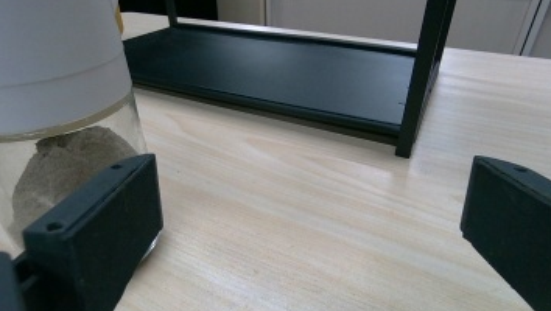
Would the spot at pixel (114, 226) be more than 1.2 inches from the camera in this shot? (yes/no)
yes
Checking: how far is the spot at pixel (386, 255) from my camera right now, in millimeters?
204 millimeters
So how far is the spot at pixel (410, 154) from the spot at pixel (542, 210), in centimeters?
22.8 centimeters
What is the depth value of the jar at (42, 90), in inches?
5.2 inches
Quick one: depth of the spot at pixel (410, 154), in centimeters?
29.2 centimeters
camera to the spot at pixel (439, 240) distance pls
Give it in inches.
8.4 inches
